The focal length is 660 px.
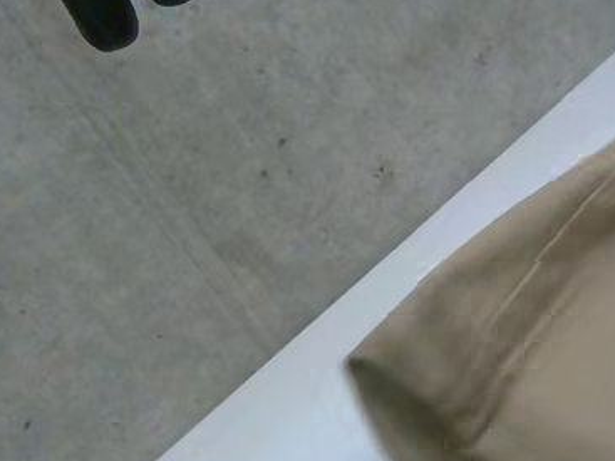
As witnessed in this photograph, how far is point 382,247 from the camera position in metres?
0.728

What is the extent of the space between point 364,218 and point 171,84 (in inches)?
9.68

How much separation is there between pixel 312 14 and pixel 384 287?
0.314m

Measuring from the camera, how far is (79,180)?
629 millimetres

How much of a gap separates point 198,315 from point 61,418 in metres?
0.146

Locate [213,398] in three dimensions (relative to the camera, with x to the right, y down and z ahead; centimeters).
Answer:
(-8.9, 16.1, 65.7)

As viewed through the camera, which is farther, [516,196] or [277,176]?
[277,176]

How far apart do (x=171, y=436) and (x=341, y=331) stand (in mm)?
193

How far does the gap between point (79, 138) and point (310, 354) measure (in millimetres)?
294

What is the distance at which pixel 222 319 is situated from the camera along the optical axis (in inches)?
26.19

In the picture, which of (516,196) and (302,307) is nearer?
(516,196)

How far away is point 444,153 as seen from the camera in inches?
30.03

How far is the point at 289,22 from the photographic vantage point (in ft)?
2.318

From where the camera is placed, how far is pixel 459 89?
775mm

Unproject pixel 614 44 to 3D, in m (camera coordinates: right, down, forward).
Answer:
(0.427, -0.258, 0.865)

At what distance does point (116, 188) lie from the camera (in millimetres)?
639

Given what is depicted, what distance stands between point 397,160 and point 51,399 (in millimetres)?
420

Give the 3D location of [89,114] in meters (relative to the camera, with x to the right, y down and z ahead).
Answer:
(-0.204, -0.110, 0.635)

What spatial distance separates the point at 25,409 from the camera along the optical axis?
0.604 metres

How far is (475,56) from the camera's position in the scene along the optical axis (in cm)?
78.5
